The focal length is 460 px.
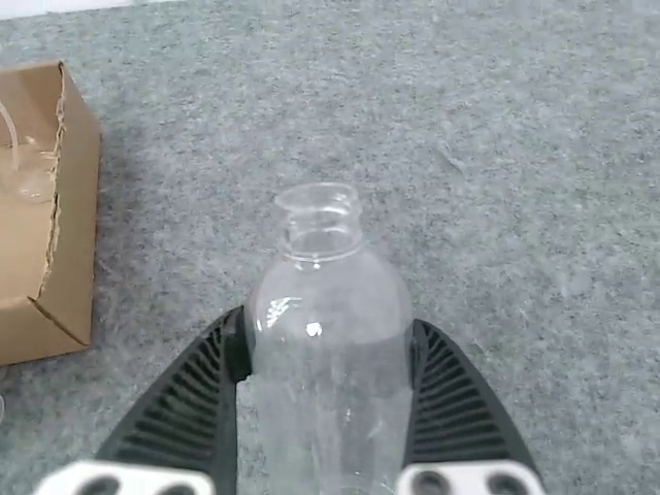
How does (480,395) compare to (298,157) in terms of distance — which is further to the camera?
(298,157)

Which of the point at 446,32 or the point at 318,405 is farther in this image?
the point at 446,32

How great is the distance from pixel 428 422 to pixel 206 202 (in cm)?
21.3

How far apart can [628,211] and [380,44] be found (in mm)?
203

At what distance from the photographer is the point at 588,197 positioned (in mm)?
270

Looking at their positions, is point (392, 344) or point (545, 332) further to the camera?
point (545, 332)

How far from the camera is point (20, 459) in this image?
0.665ft

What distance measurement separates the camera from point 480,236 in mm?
258

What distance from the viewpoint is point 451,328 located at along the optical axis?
0.230 m

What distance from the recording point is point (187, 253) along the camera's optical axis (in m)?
0.255

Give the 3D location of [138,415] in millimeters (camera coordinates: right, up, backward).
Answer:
(-38, -32, -89)

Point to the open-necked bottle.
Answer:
(327, 277)

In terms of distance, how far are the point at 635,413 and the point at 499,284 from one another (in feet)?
0.267

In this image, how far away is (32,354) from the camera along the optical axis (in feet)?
0.710

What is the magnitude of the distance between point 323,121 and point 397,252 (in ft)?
0.356

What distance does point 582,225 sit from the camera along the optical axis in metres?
0.261

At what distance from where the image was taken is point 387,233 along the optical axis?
0.852ft

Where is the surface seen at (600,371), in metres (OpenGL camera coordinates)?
(0.122, -0.058, -0.219)
